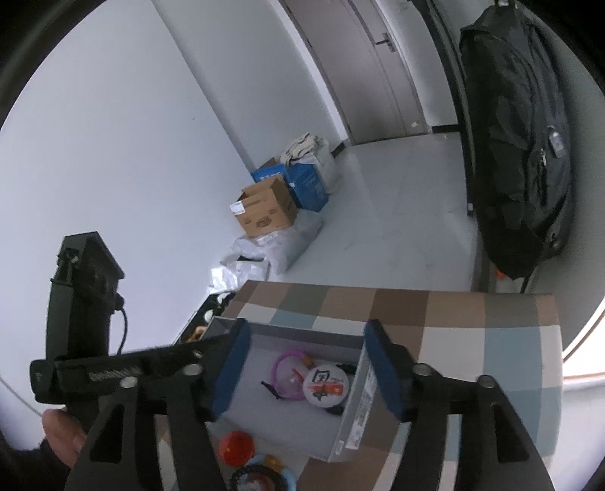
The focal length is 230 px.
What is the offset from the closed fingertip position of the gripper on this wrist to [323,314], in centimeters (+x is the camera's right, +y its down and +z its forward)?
(1.6, 2.5, 14.2)

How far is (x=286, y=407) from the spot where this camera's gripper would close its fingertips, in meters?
0.126

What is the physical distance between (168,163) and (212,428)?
1.064 meters

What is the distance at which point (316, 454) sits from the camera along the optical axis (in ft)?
0.489

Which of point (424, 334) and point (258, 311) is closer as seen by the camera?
point (424, 334)

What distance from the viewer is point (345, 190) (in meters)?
1.475

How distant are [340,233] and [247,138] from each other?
81.7 centimetres

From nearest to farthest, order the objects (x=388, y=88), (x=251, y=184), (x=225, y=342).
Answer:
(x=225, y=342), (x=251, y=184), (x=388, y=88)

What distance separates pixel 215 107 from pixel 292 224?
0.826m

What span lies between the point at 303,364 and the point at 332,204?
1.278 m

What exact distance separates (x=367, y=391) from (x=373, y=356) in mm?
81

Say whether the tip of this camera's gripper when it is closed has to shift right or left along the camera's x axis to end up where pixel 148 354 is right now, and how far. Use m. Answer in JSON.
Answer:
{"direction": "left", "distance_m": 0.080}

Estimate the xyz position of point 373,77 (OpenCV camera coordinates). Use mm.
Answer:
(595, -1706, 1584)

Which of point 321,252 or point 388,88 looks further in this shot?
point 388,88

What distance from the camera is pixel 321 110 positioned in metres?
1.887

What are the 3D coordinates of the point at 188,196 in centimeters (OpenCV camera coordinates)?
(-57.0, -31.0, 96.3)

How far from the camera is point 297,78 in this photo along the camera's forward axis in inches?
61.80

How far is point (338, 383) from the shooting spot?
0.605 feet

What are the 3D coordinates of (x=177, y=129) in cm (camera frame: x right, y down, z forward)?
(-63.1, -64.3, 85.6)

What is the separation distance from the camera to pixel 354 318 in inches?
9.77

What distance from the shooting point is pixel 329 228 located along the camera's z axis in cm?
121.0

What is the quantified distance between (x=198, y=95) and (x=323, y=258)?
1.097 meters

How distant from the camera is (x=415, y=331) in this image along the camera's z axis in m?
0.204

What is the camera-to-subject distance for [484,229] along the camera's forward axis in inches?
13.31

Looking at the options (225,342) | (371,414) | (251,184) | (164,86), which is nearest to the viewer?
(225,342)

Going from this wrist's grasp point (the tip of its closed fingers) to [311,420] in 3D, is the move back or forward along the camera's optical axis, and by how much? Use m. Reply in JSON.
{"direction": "forward", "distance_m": 0.048}
